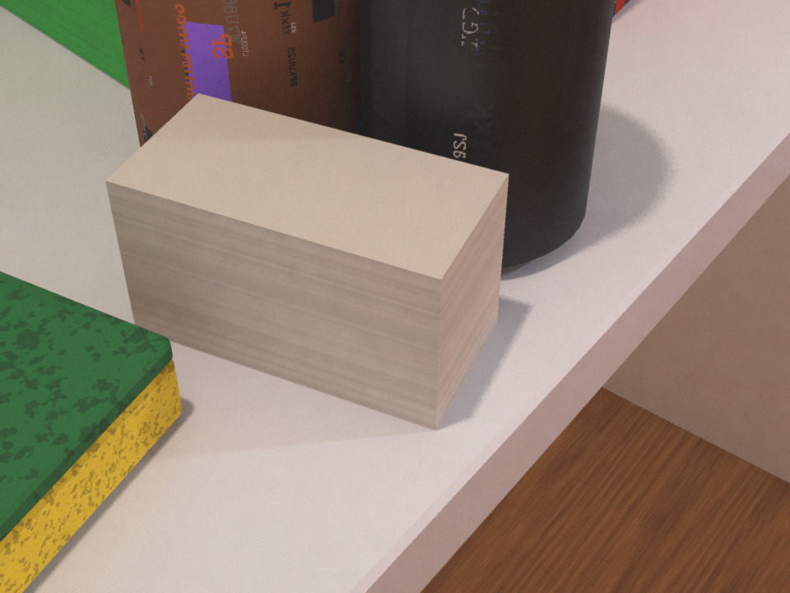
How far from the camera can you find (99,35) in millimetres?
415

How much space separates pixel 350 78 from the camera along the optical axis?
0.347 meters

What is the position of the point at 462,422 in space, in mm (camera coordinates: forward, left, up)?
(301, -17, -32)

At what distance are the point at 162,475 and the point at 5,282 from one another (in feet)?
0.215

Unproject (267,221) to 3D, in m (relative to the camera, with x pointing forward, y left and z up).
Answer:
(0.280, 0.030, 0.018)

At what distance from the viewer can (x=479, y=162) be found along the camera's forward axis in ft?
1.024

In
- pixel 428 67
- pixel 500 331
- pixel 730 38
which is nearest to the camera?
pixel 428 67

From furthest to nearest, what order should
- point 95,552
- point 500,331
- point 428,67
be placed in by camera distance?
point 500,331, point 428,67, point 95,552

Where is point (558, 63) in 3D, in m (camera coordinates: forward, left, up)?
(0.297, -0.041, 0.059)

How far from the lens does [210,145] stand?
303 mm

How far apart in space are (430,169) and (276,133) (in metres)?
0.043

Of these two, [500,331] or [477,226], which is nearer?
[477,226]

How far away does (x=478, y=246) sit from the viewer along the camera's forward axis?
0.940 ft

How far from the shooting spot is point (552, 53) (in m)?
0.294

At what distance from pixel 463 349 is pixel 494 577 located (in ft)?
3.228

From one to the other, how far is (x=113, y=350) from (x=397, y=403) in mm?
72

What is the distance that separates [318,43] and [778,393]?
1.052m

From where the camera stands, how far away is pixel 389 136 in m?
0.321

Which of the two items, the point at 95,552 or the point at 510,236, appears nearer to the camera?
the point at 95,552

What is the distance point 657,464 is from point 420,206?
1.131m

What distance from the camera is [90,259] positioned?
1.144ft

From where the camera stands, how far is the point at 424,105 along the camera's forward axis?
305 millimetres

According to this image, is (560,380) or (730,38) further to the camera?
(730,38)
